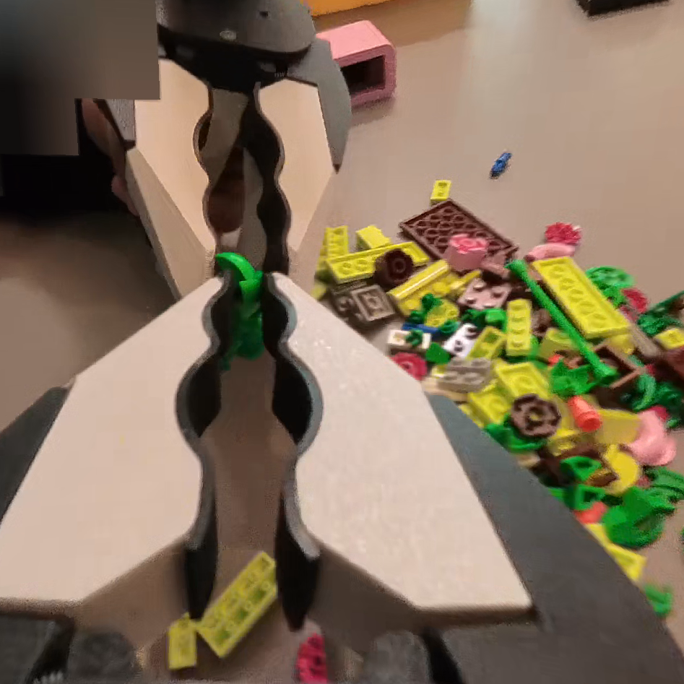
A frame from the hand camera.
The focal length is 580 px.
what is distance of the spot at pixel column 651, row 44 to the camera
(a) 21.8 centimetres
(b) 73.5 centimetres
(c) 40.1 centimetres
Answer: c
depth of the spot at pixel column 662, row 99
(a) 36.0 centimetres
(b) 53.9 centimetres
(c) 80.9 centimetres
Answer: a
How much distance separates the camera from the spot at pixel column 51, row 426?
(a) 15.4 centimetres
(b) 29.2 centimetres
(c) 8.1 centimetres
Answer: c
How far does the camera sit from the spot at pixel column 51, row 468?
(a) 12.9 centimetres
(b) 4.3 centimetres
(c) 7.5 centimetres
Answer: c
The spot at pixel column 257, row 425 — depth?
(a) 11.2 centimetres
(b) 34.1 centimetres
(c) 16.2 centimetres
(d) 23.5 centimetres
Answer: d
